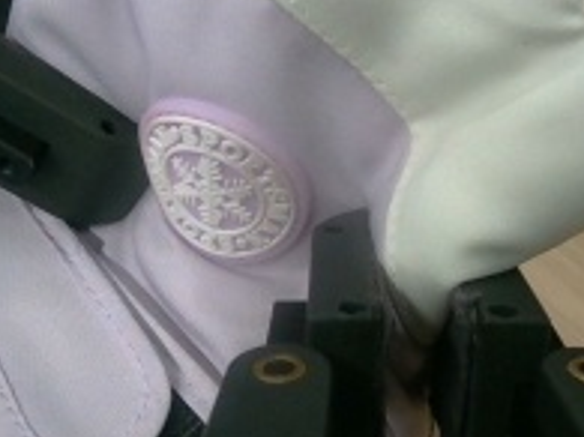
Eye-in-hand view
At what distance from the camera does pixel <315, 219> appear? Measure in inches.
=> 3.9 inches, roughly.
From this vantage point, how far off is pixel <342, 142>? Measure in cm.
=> Depth: 9.1 centimetres.
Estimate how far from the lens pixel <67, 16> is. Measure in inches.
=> It's roughly 3.8 inches from the lens.
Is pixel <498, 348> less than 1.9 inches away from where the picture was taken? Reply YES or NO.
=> NO
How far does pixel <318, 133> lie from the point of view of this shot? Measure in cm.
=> About 9.1 centimetres from the camera.
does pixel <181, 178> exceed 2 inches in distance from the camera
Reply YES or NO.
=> YES
